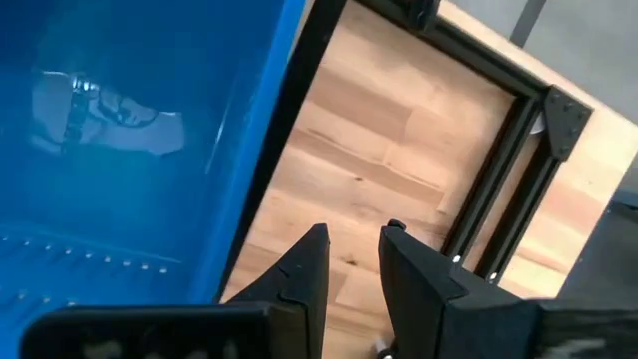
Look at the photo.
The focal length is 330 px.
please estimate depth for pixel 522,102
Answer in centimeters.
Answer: about 33 centimeters
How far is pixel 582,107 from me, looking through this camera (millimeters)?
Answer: about 328 millimeters
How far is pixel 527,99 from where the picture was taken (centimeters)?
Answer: about 32 centimeters
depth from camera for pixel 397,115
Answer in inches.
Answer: about 12 inches
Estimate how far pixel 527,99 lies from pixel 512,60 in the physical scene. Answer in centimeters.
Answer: about 4 centimeters
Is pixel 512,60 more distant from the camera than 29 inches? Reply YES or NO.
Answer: NO
